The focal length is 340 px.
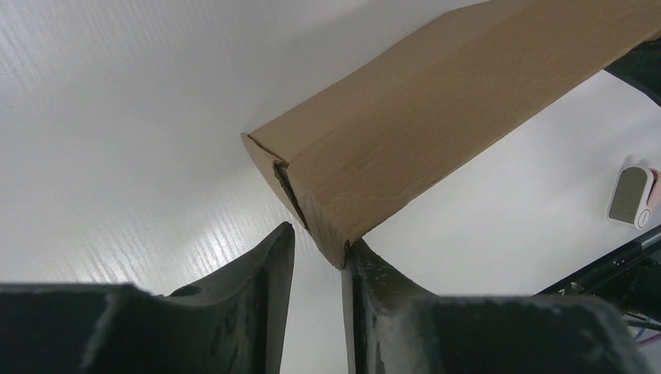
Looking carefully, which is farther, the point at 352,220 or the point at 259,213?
the point at 259,213

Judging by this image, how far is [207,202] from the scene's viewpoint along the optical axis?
21.7cm

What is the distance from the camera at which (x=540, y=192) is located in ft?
1.054

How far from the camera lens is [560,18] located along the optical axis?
152mm

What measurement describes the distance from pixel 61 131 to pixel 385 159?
6.92 inches

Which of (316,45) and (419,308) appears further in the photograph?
(316,45)

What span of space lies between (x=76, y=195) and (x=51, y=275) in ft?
0.167

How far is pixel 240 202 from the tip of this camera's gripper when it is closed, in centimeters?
9.2

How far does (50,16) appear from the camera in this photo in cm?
16.9

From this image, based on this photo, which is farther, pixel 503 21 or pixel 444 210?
pixel 444 210

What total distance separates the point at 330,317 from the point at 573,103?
293mm

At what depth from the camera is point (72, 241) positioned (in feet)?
0.641

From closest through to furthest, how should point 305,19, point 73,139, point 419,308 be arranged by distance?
point 419,308 → point 73,139 → point 305,19

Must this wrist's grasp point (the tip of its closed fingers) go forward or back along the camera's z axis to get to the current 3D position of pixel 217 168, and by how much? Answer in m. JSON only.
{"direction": "forward", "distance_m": 0.064}

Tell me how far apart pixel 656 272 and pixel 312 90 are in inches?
17.82

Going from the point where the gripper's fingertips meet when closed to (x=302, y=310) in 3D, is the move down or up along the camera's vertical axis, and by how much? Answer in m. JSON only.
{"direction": "down", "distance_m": 0.077}

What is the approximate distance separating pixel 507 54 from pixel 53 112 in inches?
9.06

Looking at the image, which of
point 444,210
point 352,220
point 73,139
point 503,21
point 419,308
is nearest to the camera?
point 419,308

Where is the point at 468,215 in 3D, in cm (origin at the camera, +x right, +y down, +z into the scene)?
(12.2, 2.3, 29.6)

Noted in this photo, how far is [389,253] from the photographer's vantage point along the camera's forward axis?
27.7 cm

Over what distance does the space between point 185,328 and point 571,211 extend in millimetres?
402

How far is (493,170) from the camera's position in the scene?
294 millimetres

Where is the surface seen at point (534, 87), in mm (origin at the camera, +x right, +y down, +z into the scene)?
(83, -41, 134)

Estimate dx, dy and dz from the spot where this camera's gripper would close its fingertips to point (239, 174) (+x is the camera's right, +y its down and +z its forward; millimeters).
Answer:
(-52, -27, 70)

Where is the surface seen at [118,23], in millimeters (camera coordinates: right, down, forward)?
(-113, -89, 179)

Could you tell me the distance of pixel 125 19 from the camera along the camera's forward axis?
179 millimetres

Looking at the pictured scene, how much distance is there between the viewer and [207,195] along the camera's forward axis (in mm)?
216
